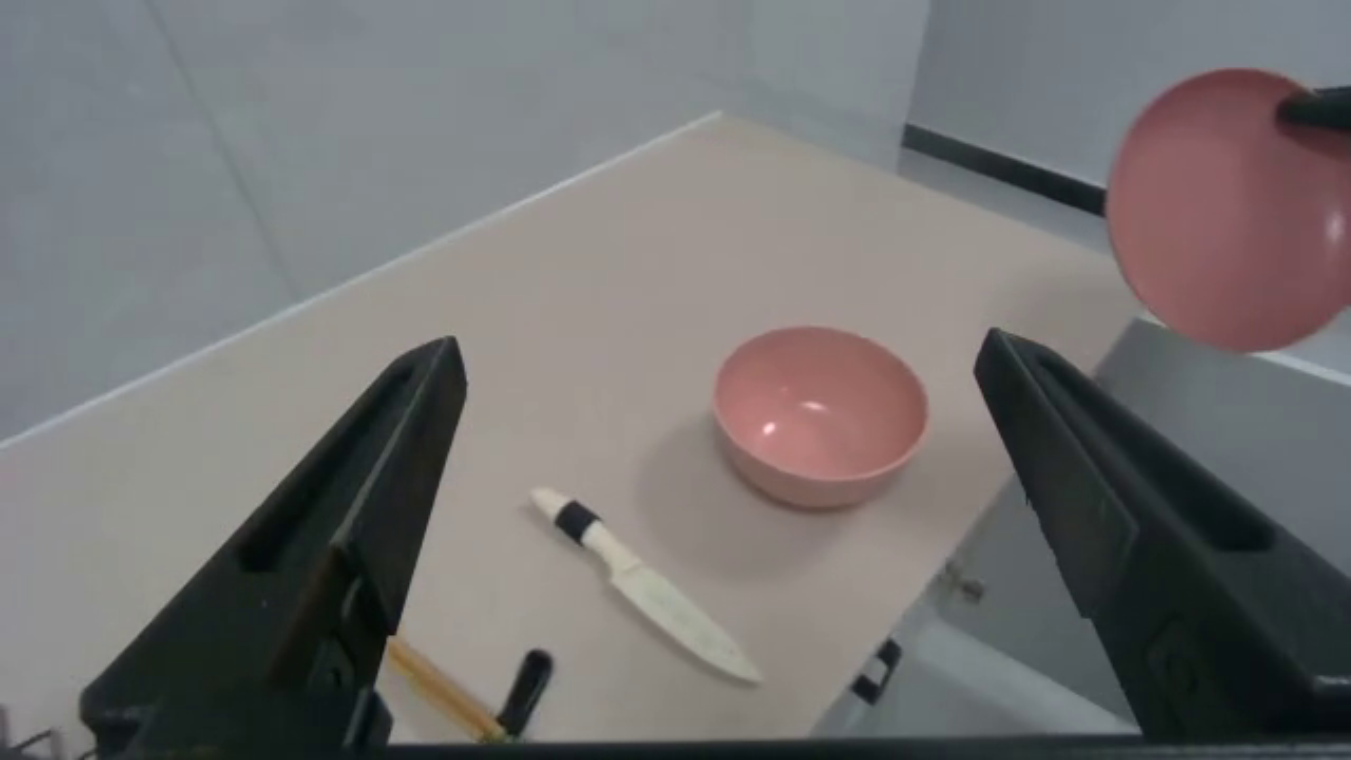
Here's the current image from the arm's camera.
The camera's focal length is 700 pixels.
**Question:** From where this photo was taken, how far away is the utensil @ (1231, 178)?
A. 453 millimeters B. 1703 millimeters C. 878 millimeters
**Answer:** A.

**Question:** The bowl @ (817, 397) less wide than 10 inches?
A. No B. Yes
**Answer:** B.

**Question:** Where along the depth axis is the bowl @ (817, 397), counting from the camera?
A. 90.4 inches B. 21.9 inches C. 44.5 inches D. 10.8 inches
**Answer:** B.

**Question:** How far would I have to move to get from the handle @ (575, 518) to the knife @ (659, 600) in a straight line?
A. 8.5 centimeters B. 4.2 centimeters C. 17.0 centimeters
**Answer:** A.

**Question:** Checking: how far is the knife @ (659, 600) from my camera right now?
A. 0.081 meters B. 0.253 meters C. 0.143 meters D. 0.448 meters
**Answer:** D.

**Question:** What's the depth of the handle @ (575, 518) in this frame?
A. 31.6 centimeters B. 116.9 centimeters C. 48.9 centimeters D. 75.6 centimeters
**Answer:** C.

